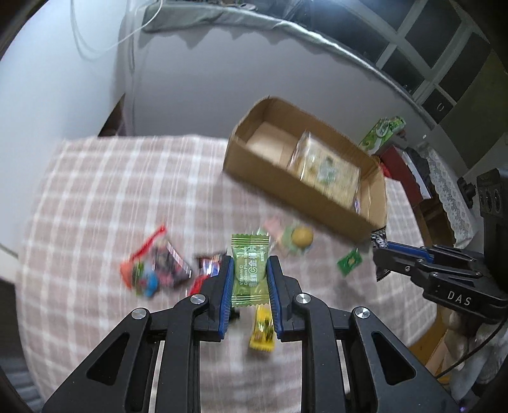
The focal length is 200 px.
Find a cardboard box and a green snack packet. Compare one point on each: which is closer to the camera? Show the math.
Cardboard box: pixel (262, 144), depth ≈ 32.2 cm
Green snack packet: pixel (249, 248), depth ≈ 12.4 cm
Depths: 12.4 < 32.2
Answer: green snack packet
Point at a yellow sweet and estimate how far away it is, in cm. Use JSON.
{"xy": [302, 237], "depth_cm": 24.5}
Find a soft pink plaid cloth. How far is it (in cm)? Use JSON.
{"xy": [104, 194], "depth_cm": 20.5}
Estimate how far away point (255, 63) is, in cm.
50.9
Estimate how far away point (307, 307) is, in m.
0.072
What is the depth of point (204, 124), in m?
0.720
